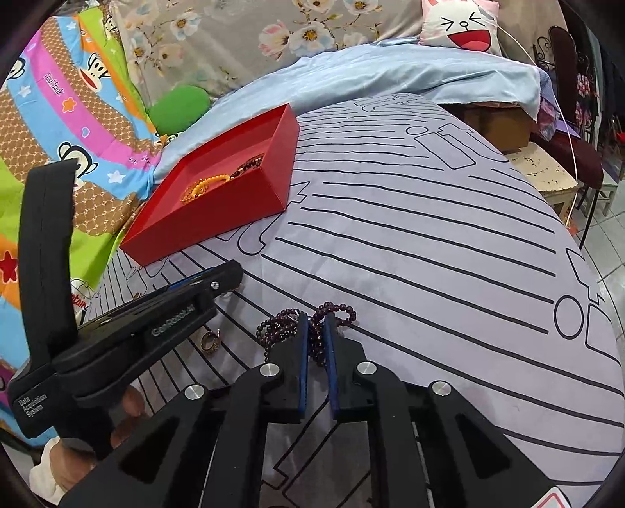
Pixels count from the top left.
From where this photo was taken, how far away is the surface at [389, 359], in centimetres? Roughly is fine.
11

